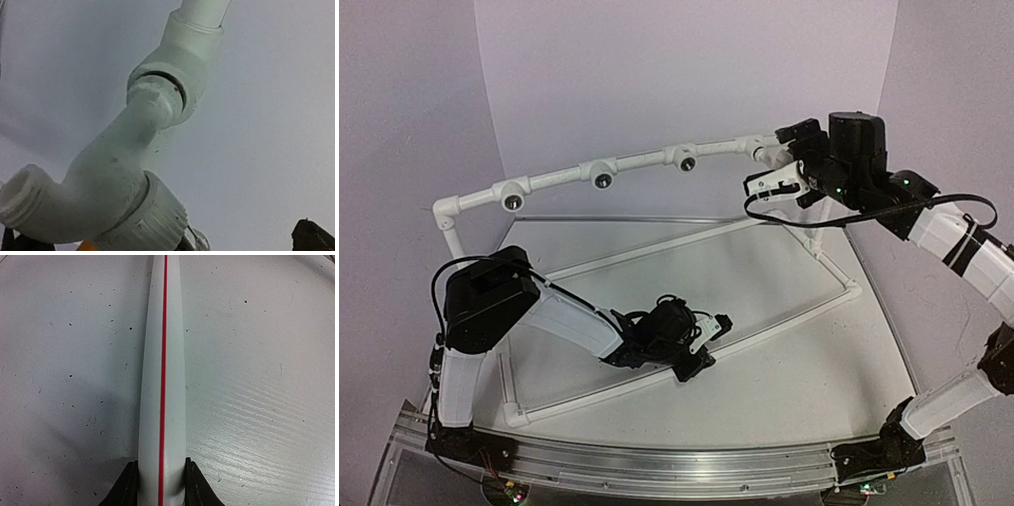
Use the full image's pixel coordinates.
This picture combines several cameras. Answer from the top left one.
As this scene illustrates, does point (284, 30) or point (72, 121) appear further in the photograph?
point (72, 121)

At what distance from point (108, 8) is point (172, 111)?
0.401 m

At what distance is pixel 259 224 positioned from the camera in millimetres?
540

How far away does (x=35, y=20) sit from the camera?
513 mm

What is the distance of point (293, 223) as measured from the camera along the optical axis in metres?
0.532

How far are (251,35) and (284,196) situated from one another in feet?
0.984

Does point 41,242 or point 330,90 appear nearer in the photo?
point 41,242

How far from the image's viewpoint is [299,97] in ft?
1.581

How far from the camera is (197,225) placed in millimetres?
556

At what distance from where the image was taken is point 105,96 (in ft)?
1.731

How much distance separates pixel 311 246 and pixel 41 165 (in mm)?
580

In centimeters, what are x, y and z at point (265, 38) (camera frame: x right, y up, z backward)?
(16.6, 14.4, -46.9)

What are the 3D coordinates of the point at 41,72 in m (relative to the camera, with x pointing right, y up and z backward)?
(-0.243, 0.098, -0.534)

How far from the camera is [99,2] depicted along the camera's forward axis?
1.612ft

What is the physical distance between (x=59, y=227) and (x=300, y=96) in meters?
0.481

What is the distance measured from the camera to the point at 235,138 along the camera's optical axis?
0.511 m

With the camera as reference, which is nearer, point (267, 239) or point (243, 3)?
point (243, 3)

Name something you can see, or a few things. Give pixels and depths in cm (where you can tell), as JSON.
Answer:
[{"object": "white water faucet", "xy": [108, 180]}, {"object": "fitting", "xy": [186, 58], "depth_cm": 16.3}]
